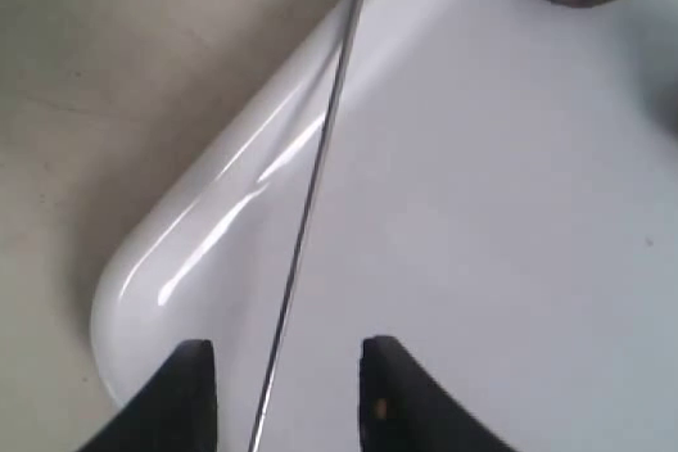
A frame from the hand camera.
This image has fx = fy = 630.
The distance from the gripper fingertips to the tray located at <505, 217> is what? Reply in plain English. It measures 2.8 inches.
